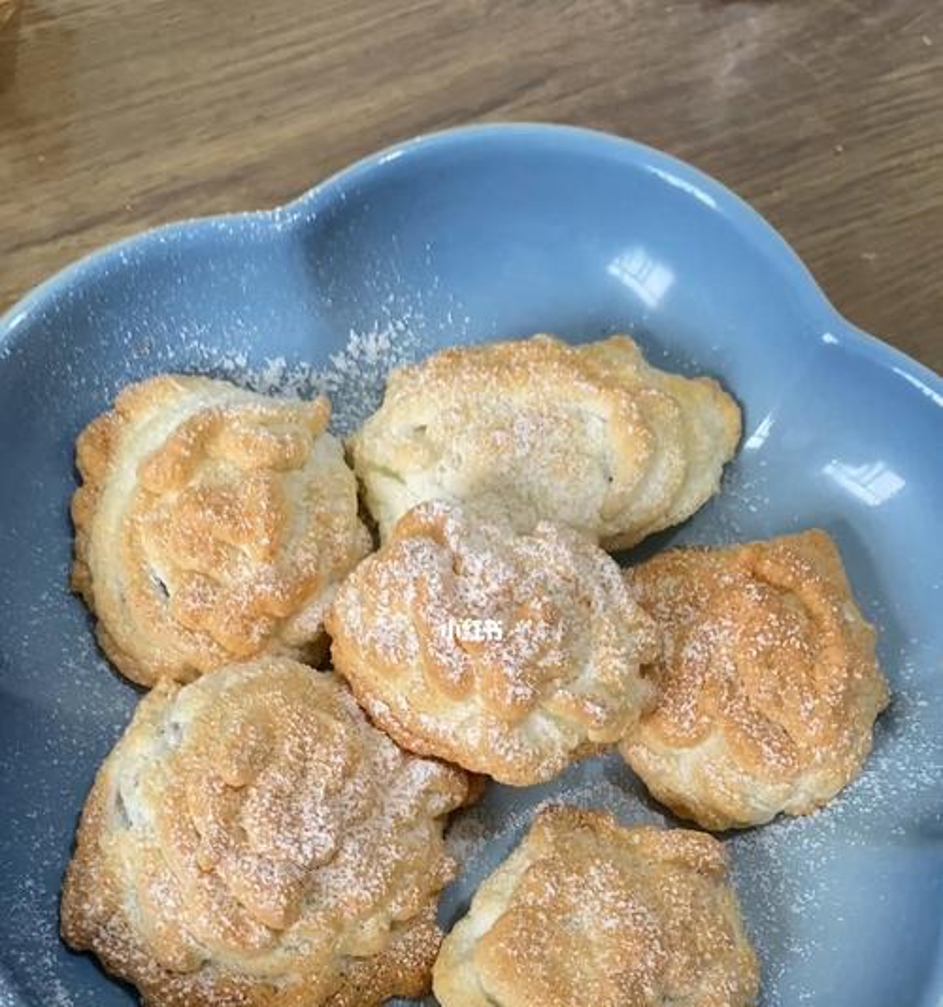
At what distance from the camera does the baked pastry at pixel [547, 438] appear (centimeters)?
41.7
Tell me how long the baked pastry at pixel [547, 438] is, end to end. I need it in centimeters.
7.2
